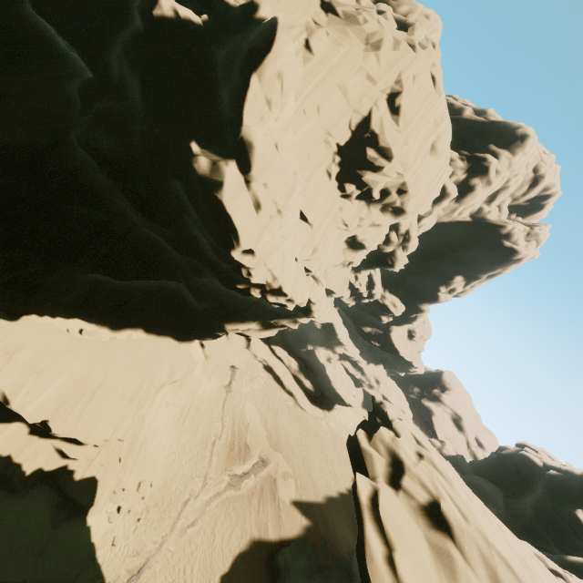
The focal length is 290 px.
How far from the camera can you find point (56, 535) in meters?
15.0

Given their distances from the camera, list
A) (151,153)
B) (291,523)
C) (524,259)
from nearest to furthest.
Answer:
1. (151,153)
2. (291,523)
3. (524,259)

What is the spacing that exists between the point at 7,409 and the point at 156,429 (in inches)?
401

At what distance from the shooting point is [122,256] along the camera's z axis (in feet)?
47.8

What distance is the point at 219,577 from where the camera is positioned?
18.8 m

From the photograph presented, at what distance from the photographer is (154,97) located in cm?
870

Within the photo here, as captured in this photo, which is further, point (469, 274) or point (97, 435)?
point (469, 274)

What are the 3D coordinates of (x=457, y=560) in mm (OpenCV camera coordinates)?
(4242, 6868, 7438)

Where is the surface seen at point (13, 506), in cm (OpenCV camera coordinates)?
(-1360, 1049, 1425)

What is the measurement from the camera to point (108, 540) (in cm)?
1667

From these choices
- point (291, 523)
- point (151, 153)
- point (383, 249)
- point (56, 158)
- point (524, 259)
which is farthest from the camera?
point (524, 259)

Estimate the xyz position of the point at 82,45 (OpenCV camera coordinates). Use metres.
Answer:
(-6.76, -7.97, 9.43)

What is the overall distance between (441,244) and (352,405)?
26935 millimetres

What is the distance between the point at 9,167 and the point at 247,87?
9074 millimetres

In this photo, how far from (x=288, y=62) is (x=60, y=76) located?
33.5 ft

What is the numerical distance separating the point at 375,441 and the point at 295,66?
40.4ft

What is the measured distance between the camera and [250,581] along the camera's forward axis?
64.2ft

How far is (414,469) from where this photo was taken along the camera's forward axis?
372 inches

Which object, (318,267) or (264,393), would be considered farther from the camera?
(264,393)

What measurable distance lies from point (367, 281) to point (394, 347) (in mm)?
19741

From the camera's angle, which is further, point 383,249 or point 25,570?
point 383,249

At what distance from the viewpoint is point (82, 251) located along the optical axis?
13.1 metres

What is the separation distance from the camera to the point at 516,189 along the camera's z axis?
128 feet
